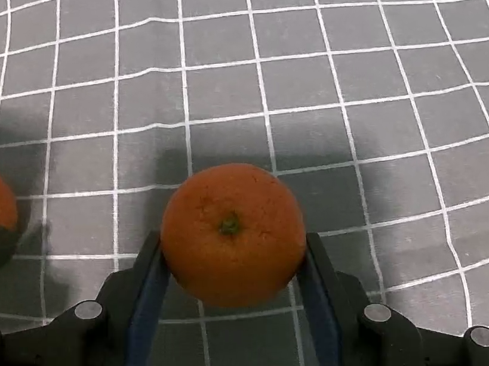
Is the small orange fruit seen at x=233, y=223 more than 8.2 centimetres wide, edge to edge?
no
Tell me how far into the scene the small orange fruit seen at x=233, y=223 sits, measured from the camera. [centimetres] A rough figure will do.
approx. 9 centimetres
